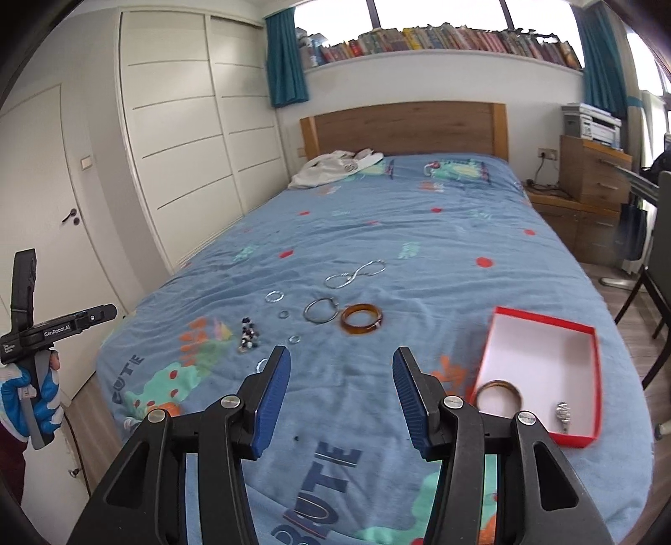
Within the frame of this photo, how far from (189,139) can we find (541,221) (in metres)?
1.826

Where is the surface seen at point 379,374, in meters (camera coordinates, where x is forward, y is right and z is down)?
(0.368, 0.056, 0.132)

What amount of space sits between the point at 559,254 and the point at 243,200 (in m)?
1.821

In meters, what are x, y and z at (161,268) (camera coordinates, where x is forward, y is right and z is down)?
(1.178, -0.997, -0.096)

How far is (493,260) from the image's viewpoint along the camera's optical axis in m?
0.569

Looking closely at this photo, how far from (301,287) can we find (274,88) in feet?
6.559

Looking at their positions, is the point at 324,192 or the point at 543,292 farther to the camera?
the point at 324,192

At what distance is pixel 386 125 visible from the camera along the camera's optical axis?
1593 millimetres

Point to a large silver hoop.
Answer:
[321, 311]

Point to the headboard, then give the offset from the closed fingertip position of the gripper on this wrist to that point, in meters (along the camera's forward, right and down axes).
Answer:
(401,125), offset (1.426, 0.429, -1.176)

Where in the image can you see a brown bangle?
(499, 396)

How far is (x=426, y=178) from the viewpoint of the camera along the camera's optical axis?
1.286 metres

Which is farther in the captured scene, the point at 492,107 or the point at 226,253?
the point at 492,107

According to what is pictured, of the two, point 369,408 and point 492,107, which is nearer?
point 369,408

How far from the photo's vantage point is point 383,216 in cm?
89.9

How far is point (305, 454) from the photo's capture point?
0.939 feet

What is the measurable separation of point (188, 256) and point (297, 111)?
1477 millimetres

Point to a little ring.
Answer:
(295,338)

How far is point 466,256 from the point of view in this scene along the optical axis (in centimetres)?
60.4

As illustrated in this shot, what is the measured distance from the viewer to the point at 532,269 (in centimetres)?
50.2

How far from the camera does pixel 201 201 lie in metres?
1.335

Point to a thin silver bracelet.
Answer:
[275, 296]

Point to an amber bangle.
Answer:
[362, 319]
